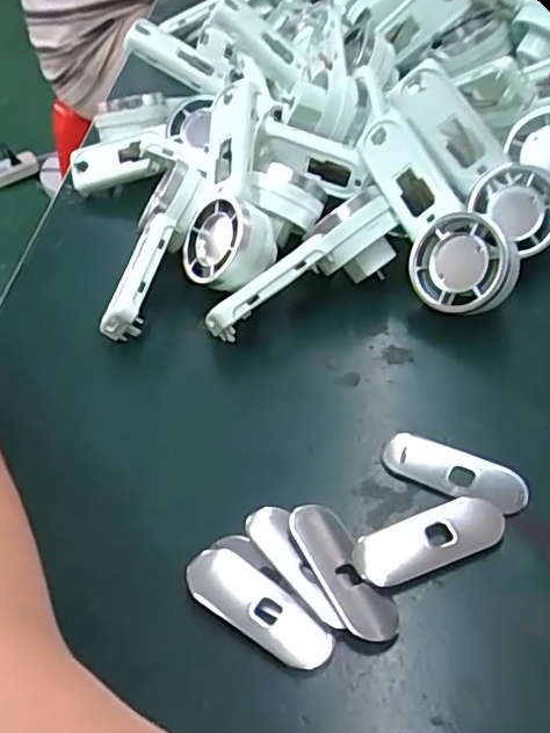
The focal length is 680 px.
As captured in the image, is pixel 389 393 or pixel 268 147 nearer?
pixel 389 393

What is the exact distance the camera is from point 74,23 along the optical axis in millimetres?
867

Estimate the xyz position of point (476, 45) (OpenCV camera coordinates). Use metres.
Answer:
(0.100, -0.160, 0.344)

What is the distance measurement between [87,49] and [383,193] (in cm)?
71.8

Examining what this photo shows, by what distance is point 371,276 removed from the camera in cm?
30.0

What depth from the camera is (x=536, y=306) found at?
29.0 cm

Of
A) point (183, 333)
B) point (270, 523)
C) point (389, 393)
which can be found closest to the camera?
point (270, 523)

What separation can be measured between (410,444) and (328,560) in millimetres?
56

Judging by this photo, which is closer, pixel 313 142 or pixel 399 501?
pixel 399 501

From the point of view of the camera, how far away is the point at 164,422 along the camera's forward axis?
0.867 feet

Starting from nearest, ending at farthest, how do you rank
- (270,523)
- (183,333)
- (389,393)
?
(270,523) < (389,393) < (183,333)

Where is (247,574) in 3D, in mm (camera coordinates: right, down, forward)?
(-9, 66, 212)

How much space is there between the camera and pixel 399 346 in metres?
0.282

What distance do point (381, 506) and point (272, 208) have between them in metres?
0.146

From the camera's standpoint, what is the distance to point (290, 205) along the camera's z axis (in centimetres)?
30.8

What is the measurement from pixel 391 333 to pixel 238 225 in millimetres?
79

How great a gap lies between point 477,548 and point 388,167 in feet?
0.545

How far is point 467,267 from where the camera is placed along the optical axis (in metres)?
0.272

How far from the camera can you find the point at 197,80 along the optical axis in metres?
0.369

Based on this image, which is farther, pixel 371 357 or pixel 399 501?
pixel 371 357

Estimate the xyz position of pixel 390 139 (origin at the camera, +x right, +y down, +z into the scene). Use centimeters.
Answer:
(5.0, -9.7, 29.5)

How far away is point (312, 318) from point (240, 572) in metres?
0.131

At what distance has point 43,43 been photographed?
2.967ft
